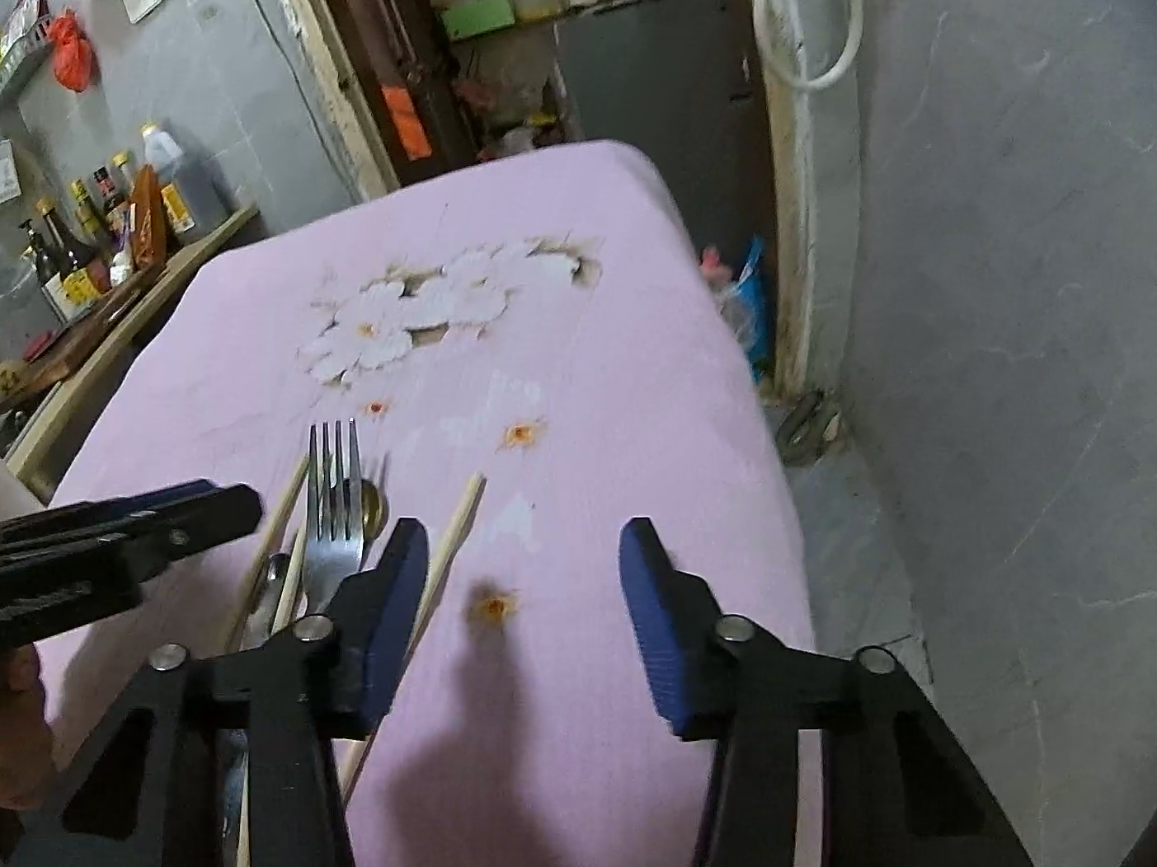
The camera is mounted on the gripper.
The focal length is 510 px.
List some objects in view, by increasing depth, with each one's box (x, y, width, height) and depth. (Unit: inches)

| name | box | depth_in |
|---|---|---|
| wooden chopstick | [338, 474, 149, 330] | 4.2 |
| metal spoon | [240, 553, 50, 97] | 6.0 |
| silver fork | [303, 419, 62, 196] | 6.5 |
| metal spoon | [342, 478, 46, 77] | 6.8 |

